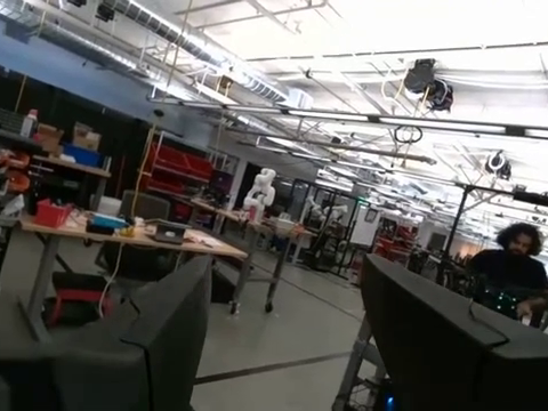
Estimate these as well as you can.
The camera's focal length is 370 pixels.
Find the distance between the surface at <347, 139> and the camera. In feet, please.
Around 19.0 ft.

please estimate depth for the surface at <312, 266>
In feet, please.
20.9 ft, roughly.

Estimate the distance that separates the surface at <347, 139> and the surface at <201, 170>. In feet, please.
~7.5 ft

